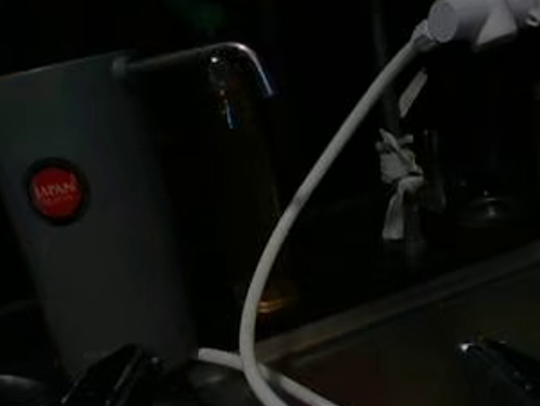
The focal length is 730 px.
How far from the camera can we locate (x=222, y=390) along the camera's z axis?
57.5cm

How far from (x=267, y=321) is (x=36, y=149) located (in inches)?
9.79

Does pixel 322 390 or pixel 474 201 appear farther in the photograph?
pixel 474 201

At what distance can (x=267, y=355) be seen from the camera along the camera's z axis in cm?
60.2

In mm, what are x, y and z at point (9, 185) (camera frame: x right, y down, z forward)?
(-174, -12, 490)

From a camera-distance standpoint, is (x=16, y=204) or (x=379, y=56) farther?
(x=379, y=56)

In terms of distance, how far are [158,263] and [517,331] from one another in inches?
13.80

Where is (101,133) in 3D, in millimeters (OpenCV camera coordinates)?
(-112, -46, 488)

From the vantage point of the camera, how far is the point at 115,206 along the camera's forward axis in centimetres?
50.2

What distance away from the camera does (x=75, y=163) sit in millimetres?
485

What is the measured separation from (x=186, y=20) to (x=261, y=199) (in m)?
0.16

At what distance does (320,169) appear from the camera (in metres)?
0.57

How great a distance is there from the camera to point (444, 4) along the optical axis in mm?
488

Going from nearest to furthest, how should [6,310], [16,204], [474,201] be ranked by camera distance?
1. [16,204]
2. [6,310]
3. [474,201]

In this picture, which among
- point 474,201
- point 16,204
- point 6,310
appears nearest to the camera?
point 16,204

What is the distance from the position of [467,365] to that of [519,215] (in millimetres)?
663

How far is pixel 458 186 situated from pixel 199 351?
1.141 ft

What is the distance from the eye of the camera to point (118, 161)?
49.9cm

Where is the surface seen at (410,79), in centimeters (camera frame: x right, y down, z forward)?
(13.4, -11.7, 71.2)

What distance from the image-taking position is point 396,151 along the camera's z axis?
0.68 m

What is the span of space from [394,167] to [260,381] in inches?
10.98

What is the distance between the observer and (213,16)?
0.59 meters

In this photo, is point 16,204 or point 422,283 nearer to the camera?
point 16,204
